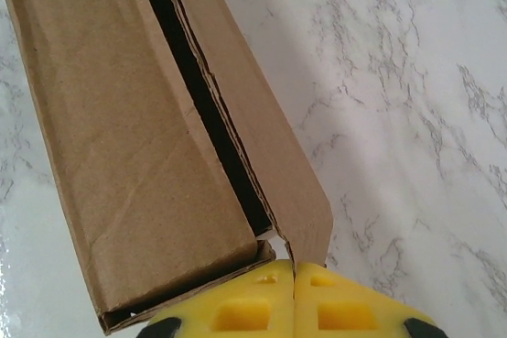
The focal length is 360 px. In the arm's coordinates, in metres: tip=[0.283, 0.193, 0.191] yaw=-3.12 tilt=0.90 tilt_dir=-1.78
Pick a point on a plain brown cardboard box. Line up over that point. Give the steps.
Plain brown cardboard box: pixel (178, 161)
Going straight down, the gripper lands at: (224, 299)
Offset right in the picture ≈ -0.033 m
Offset up in the picture ≈ 0.033 m
Picture right, in the arm's axes = (cos(yaw), sin(yaw)) = (cos(-3.12), sin(-3.12)) = (-1.000, -0.022)
Picture up, in the arm's axes = (-sin(yaw), cos(yaw)) = (0.022, -1.000)
Move = offset right · picture right + offset up · picture up = -0.033 · (-1.000, -0.022) + 0.033 · (0.022, -1.000) = (0.034, -0.032) m
New position = tip + move = (0.283, 0.193) + (0.034, -0.032) = (0.317, 0.161) m
Length of the move = √(0.034² + (-0.032)²) = 0.047 m
Lined up before moving (within 0.02 m)? 0.047 ≥ 0.02, so no
